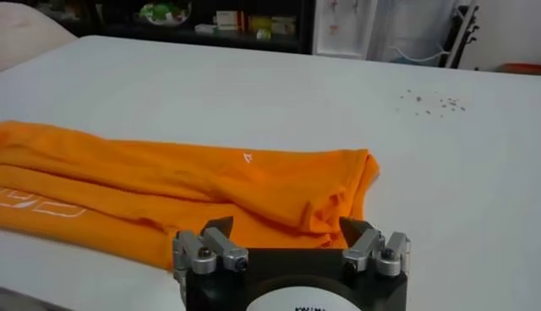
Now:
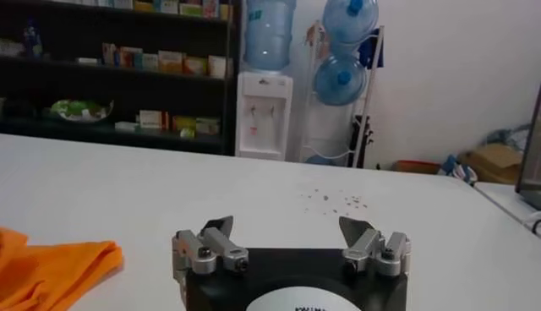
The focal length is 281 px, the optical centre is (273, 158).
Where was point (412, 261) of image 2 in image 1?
[508, 163]
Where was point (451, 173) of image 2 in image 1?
out of view
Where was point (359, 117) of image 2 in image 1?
[464, 9]
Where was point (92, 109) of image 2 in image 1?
[174, 12]
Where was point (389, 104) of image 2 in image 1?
out of view
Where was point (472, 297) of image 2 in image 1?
out of view
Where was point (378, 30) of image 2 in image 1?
out of view
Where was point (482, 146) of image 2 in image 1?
out of view
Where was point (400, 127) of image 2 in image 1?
[520, 19]
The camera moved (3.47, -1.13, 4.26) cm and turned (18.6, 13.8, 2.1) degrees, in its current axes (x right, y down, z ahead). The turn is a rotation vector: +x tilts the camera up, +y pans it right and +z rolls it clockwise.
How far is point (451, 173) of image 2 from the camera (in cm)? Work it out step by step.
Match in image 1: out of view, so can't triangulate
Depth by eye: about 170.5 cm
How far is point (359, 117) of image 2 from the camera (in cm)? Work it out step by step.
Match in image 1: (464, 9)
Lens distortion: small
Corrected for the turn = (464, 9) rotated by (-18.6, -13.8, -2.1) degrees = (361, 117)
Shift in x = 361 - 359 = 2 px, too small to triangulate
Depth by eye: about 177.9 cm
